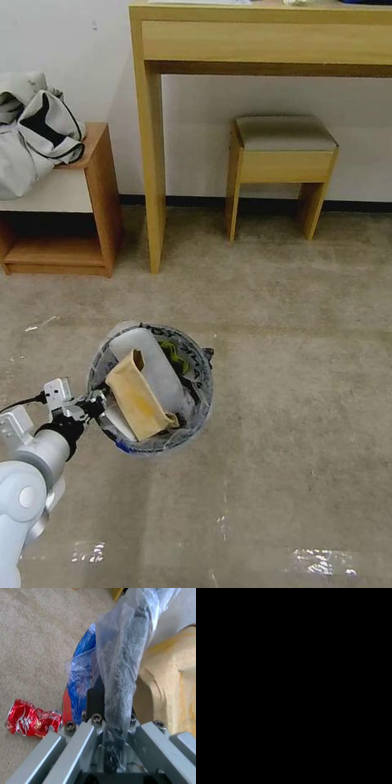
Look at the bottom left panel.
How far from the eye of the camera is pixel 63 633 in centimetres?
54.0

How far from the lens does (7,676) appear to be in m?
0.352

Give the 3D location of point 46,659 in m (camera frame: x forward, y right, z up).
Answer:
(0.445, -0.175, 0.067)

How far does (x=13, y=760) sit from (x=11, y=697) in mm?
121

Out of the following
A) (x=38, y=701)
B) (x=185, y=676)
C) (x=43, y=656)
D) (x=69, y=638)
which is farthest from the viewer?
(x=69, y=638)

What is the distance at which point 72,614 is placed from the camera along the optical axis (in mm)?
622

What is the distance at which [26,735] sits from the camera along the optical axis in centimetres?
30.7

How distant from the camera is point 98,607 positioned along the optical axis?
2.608 ft

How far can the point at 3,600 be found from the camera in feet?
1.403

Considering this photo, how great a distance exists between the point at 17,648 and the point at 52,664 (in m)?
0.112

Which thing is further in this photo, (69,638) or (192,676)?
(69,638)

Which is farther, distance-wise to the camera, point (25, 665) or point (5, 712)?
point (25, 665)

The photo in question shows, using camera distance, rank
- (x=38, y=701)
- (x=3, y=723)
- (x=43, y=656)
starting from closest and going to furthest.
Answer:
(x=3, y=723) < (x=38, y=701) < (x=43, y=656)

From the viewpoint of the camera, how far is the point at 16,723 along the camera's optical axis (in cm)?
28.9

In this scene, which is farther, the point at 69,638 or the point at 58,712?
the point at 69,638

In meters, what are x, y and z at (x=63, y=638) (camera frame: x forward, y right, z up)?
(0.528, -0.141, 0.143)

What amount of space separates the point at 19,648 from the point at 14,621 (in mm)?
80

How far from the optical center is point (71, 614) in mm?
618

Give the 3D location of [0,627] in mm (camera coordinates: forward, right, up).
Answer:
(388, -295, 134)

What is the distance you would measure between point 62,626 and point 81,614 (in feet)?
0.498

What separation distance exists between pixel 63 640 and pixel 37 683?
0.187m

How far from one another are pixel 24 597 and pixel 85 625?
0.898 ft

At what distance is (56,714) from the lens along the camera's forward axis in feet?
1.129
